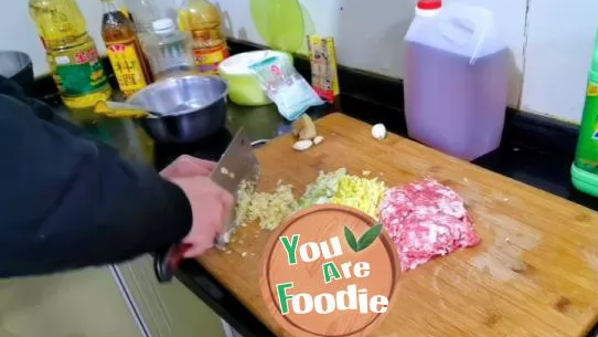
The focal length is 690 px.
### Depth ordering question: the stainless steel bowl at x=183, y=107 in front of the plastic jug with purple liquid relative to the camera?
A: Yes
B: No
B

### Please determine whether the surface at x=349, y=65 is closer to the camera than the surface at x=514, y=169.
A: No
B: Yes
A

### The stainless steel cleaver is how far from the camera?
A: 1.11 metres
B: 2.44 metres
A

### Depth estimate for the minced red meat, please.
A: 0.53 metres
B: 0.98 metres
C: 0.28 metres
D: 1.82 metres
B

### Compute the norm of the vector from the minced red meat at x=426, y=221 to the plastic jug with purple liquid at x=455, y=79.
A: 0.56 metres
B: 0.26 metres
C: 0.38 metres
B

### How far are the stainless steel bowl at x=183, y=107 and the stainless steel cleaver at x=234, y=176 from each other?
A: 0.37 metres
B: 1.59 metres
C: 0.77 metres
A

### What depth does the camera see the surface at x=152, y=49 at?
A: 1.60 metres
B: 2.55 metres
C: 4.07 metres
A

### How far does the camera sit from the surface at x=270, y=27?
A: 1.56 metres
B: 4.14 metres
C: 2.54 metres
A

